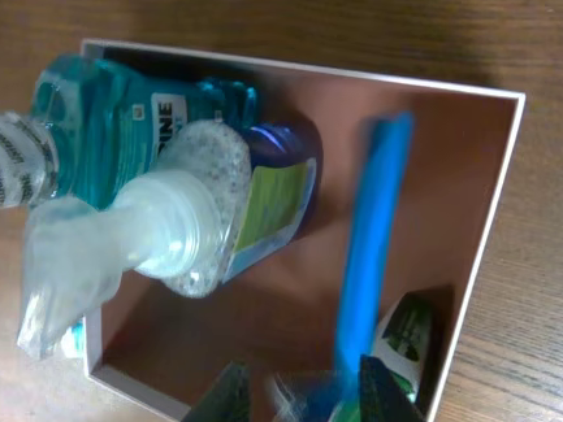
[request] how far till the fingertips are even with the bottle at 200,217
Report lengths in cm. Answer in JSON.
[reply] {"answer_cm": 7.7}
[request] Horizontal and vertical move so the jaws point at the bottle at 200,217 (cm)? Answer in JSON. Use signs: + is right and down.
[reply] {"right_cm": -3.5, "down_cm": -0.7}
